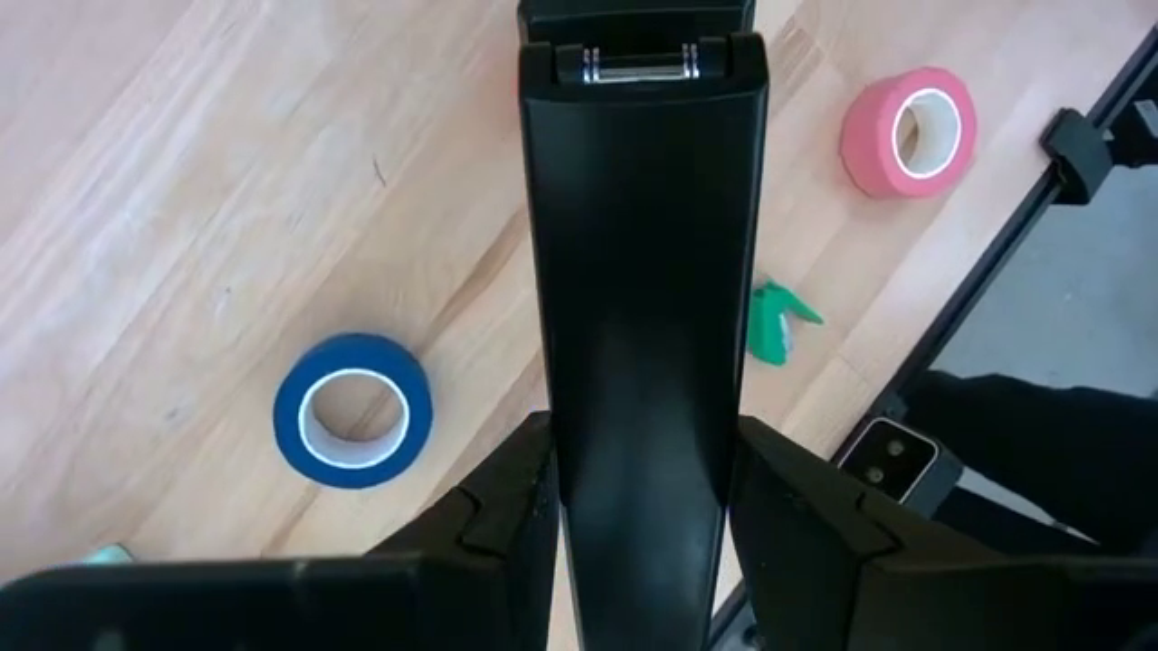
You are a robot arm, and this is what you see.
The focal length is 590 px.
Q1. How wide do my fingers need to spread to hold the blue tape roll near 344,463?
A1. 5.9 cm.

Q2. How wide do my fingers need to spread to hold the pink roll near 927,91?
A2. 6.8 cm.

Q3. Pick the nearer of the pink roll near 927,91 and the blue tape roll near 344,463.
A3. The blue tape roll.

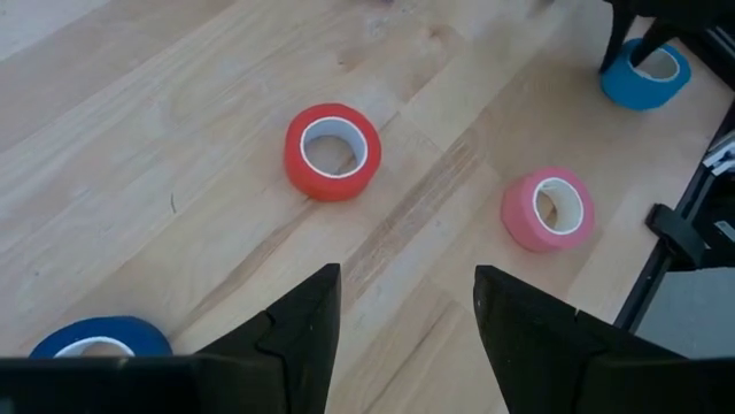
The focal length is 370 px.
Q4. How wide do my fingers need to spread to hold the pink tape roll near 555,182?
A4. 6.6 cm.

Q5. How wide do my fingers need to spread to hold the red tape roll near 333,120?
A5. 6.0 cm.

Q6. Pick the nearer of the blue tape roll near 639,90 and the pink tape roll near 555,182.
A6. The pink tape roll.

